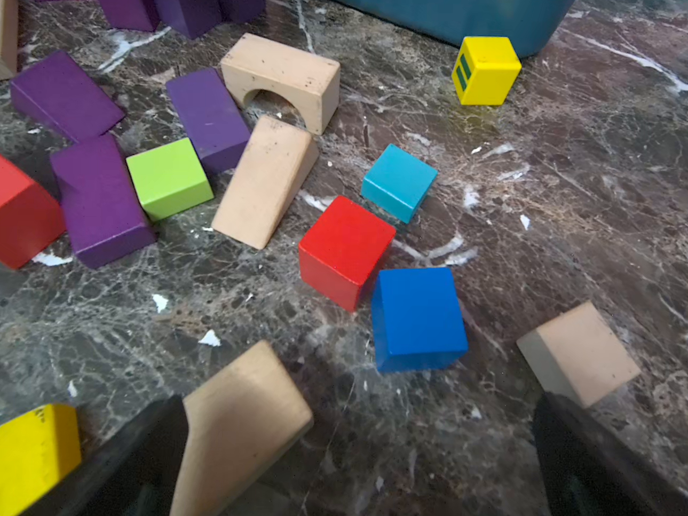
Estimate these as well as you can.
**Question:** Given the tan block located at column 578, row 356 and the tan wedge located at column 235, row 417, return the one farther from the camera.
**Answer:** the tan block

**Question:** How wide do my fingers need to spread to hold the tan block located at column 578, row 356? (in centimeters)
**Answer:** roughly 3.4 centimeters

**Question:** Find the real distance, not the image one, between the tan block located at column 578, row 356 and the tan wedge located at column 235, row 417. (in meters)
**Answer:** roughly 0.127 meters

